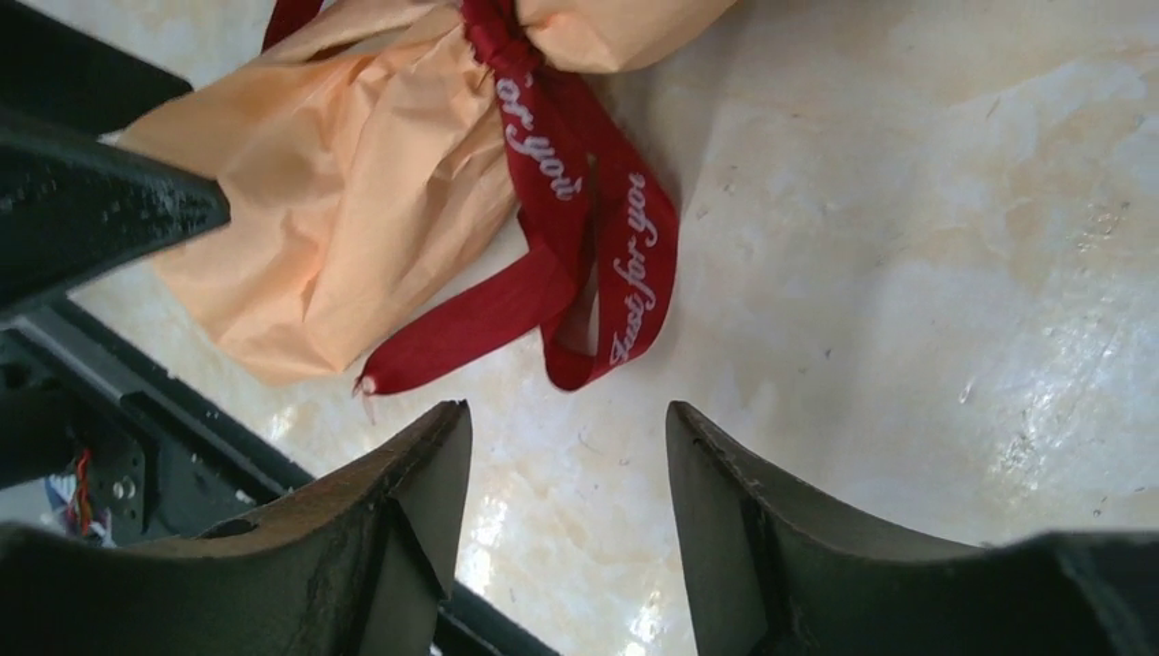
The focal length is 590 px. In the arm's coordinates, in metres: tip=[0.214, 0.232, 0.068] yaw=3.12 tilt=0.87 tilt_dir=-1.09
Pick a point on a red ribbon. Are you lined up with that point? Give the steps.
Red ribbon: pixel (597, 212)
Spot straight below the gripper: (649, 374)
Gap right in the image ≈ -0.009 m
Gap up in the image ≈ 0.052 m
Image right, in the arm's axes = (cos(yaw), sin(yaw)) = (cos(3.12), sin(3.12)) = (-1.000, 0.022)
Image up, in the arm's axes = (-sin(yaw), cos(yaw)) = (-0.022, -1.000)
Move = gap right × image right + gap up × image up = -0.009 × (-1.000, 0.022) + 0.052 × (-0.022, -1.000) = (0.008, -0.052) m
New position = tip + move = (0.214, 0.232) + (0.008, -0.052) = (0.222, 0.180) m
Length of the move = √(0.008² + (-0.052)²) = 0.053 m
Lined up (within 0.02 m)? 0.053 ≥ 0.02, so no
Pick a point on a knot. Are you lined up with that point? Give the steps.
Knot: pixel (509, 55)
Spot straight below the gripper: (649, 374)
Gap right in the image ≈ -0.013 m
Gap up in the image ≈ 0.086 m
Image right, in the arm's axes = (cos(yaw), sin(yaw)) = (cos(3.12), sin(3.12)) = (-1.000, 0.022)
Image up, in the arm's axes = (-sin(yaw), cos(yaw)) = (-0.022, -1.000)
Move = gap right × image right + gap up × image up = -0.013 × (-1.000, 0.022) + 0.086 × (-0.022, -1.000) = (0.011, -0.086) m
New position = tip + move = (0.214, 0.232) + (0.011, -0.086) = (0.225, 0.146) m
Length of the move = √(0.011² + (-0.086)²) = 0.087 m
Lined up (within 0.02 m)? 0.087 ≥ 0.02, so no
